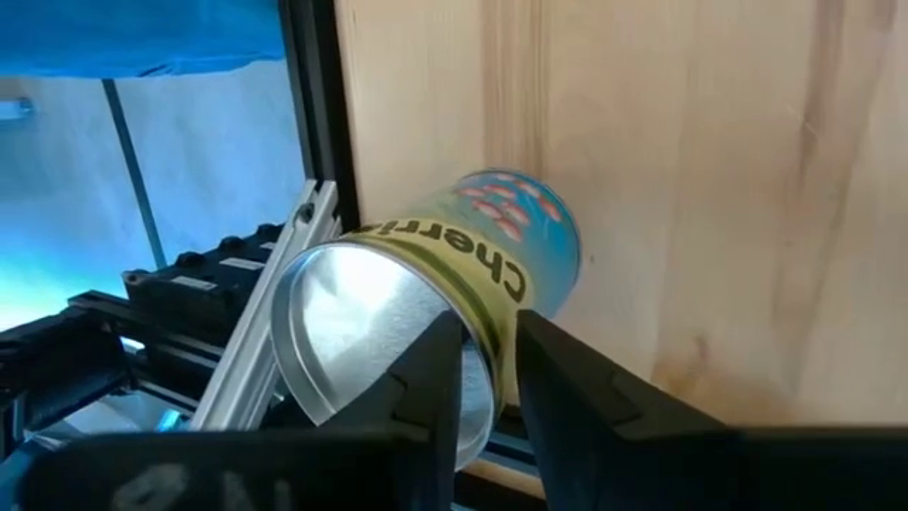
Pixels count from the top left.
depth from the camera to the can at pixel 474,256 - 5 in
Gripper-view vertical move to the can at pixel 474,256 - up
